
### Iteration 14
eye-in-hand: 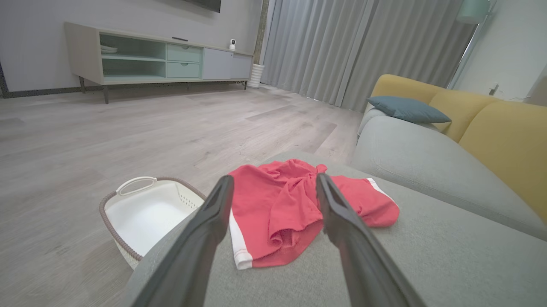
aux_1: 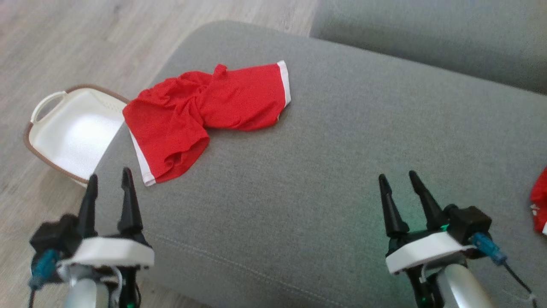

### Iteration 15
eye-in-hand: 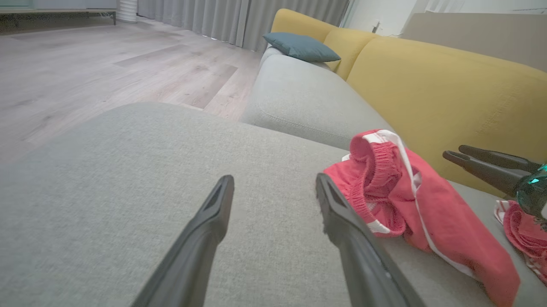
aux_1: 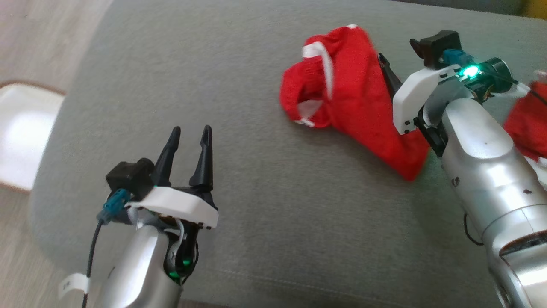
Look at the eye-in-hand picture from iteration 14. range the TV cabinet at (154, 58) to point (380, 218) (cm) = 212.4
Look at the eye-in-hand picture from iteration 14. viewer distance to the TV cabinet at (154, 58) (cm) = 176.5
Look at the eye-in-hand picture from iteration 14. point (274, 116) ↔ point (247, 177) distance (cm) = 192.1
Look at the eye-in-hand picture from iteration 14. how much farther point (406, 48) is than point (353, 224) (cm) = 298.7
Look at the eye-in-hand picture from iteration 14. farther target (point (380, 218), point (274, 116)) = point (274, 116)
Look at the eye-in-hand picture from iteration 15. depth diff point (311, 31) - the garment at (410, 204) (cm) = 223.9
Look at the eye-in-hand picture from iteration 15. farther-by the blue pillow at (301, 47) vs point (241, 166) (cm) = 122.2
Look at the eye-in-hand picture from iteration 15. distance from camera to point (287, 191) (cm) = 27.1
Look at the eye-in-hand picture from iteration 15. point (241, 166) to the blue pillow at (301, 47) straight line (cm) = 150.9
